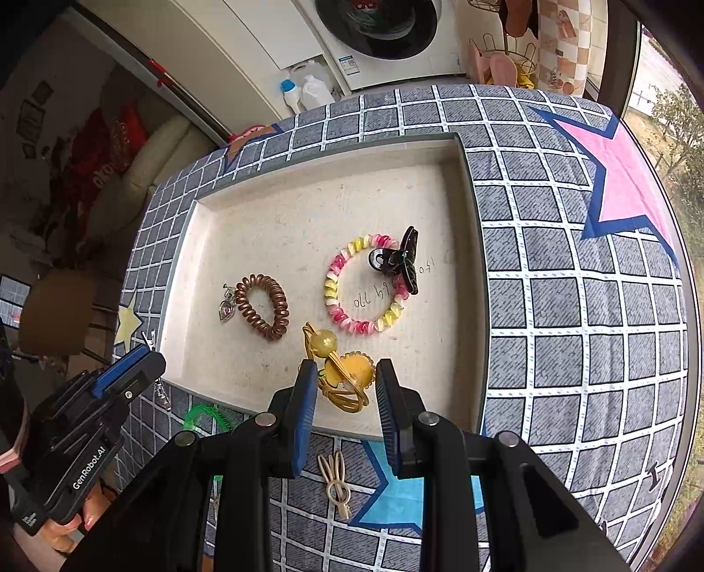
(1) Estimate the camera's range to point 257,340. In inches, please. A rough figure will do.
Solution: about 9in
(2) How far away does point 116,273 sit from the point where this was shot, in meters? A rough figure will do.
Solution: about 1.34m
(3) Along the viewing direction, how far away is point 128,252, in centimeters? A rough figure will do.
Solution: about 129cm
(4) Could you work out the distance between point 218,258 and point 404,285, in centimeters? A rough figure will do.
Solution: about 20cm
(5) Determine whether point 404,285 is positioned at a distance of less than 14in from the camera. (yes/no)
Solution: yes
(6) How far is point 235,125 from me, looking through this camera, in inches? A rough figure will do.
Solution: about 36in
